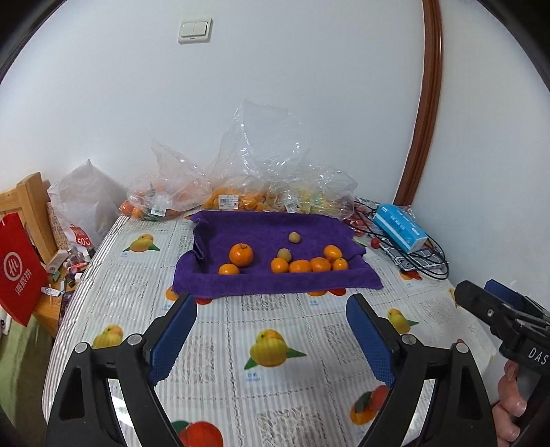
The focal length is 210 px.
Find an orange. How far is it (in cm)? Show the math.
Location: (300, 265)
Edge pixels: (289, 267), (310, 265)
Span in pixels = sqrt((310 - 289)^2 + (267 - 265)^2) = 21 px
Real span: about 3.9 cm
Depth = focal length * real span / span in pixels = 210 * 3.9 / 21 = 39.0 cm
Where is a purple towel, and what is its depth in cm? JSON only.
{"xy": [275, 285], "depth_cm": 34.6}
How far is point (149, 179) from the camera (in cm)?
42.1
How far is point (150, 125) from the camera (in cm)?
47.7
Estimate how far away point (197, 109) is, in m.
0.48
